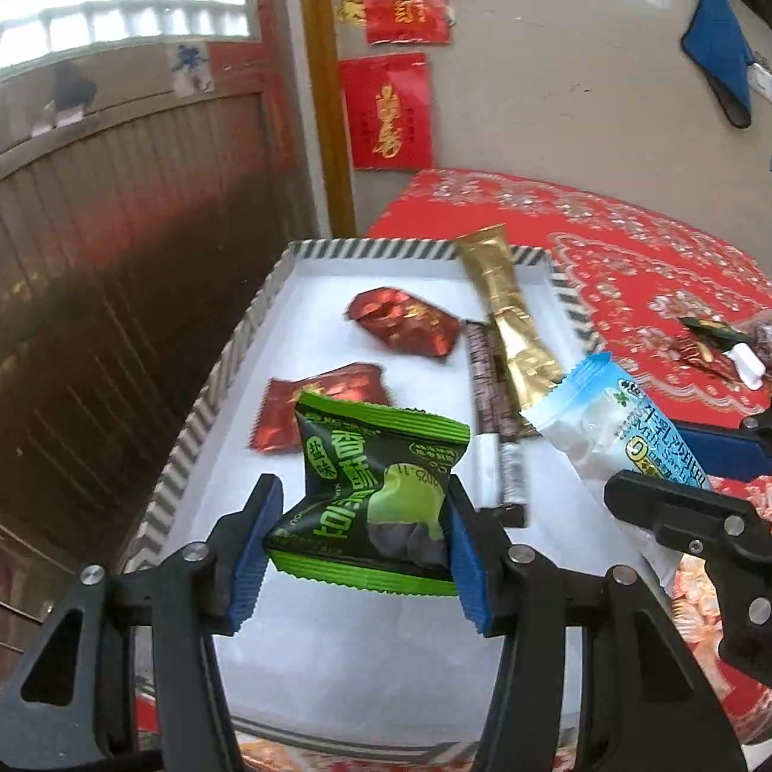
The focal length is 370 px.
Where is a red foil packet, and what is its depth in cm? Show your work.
Pixel: (412, 325)
Endpoints: (354, 298), (452, 347)
Apparent size = √((452 − 354)² + (347 − 298)²) = 110 px
True size ≈ 7.2 cm
Depth = focal length × true size / apparent size = 370 × 7.2 / 110 = 24.2 cm
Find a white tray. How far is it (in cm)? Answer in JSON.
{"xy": [332, 665], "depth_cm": 11.7}
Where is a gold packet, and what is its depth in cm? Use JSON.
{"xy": [534, 373], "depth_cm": 18.5}
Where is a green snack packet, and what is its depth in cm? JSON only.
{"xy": [366, 524], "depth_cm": 9.2}
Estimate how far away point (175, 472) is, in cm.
15.4
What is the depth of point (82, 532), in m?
0.290
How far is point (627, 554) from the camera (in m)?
0.130
